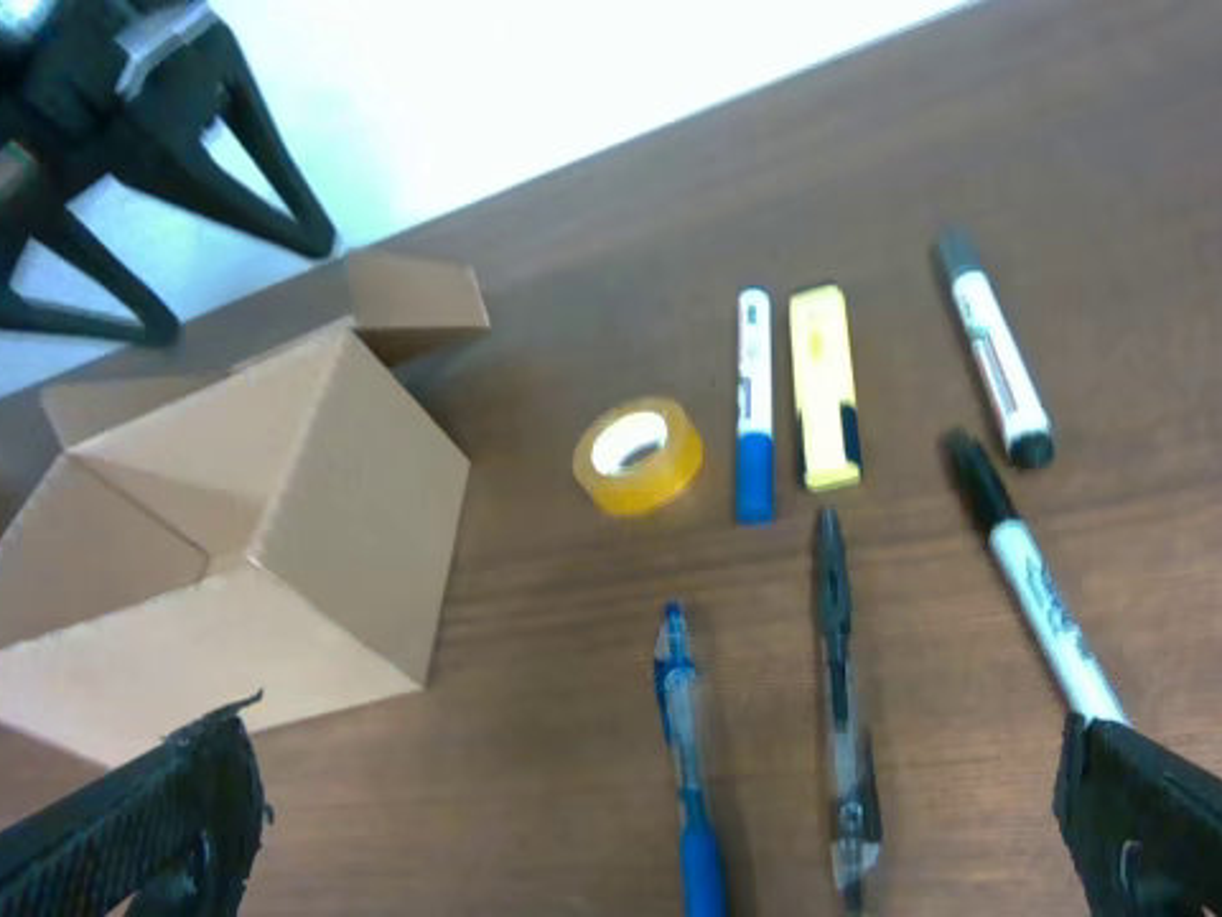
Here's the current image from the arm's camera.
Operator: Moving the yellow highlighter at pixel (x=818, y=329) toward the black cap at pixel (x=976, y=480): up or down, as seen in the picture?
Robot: down
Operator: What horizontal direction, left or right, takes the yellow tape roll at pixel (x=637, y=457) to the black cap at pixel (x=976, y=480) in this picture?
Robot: right
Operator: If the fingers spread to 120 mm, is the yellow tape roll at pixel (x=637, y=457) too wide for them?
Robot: no
